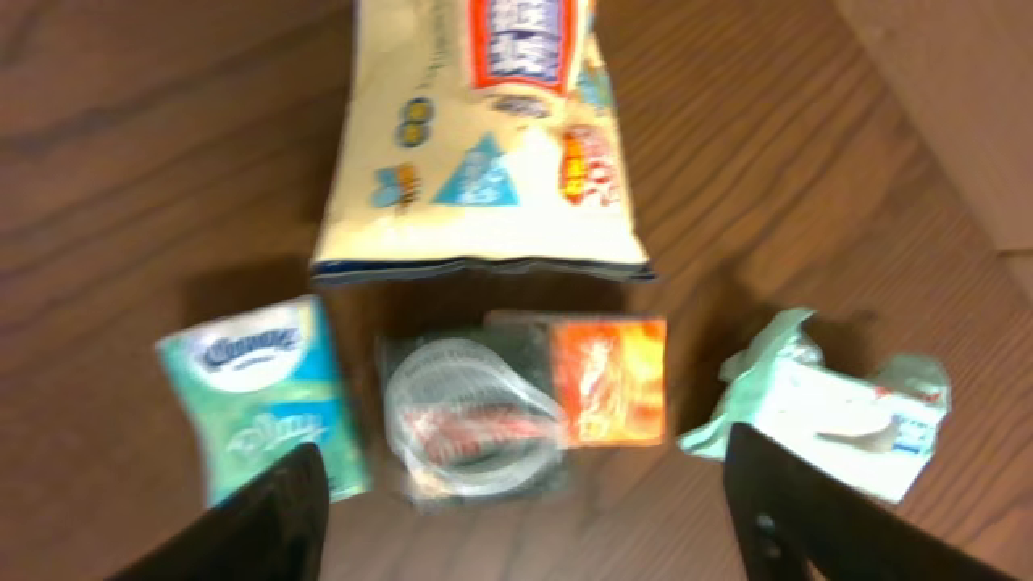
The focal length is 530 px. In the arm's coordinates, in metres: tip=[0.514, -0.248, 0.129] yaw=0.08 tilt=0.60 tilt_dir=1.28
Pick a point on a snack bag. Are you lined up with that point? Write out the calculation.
Snack bag: at (481, 178)
Spot straight below the gripper: (449, 421)
Error right in the picture ≈ 0.010 m
Error up in the picture ≈ 0.086 m
Picture right, in the arm's axes = (cos(yaw), sin(yaw)) = (cos(0.08), sin(0.08)) = (0.997, 0.080)
Picture up, in the arm's axes = (-sin(yaw), cos(yaw)) = (-0.080, 0.997)
Move = error right × picture right + error up × picture up = 0.010 × (0.997, 0.080) + 0.086 × (-0.080, 0.997) = (0.003, 0.087) m
Goal = tip + move = (0.514, -0.248) + (0.003, 0.087) = (0.517, -0.161) m
Length of the move = √(0.003² + 0.087²) = 0.087 m
Lined up (within 0.02 m)? 0.087 ≥ 0.02, so no
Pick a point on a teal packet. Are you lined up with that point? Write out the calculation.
Teal packet: at (249, 363)
Spot straight below the gripper: (449, 421)
Error right in the picture ≈ -0.068 m
Error up in the picture ≈ 0.018 m
Picture right, in the arm's axes = (cos(yaw), sin(yaw)) = (cos(0.08), sin(0.08)) = (0.997, 0.080)
Picture up, in the arm's axes = (-sin(yaw), cos(yaw)) = (-0.080, 0.997)
Move = error right × picture right + error up × picture up = -0.068 × (0.997, 0.080) + 0.018 × (-0.080, 0.997) = (-0.069, 0.013) m
Goal = tip + move = (0.514, -0.248) + (-0.069, 0.013) = (0.445, -0.235) m
Length of the move = √((-0.069)² + 0.013²) = 0.070 m
Lined up (within 0.02 m)? 0.070 ≥ 0.02, so no
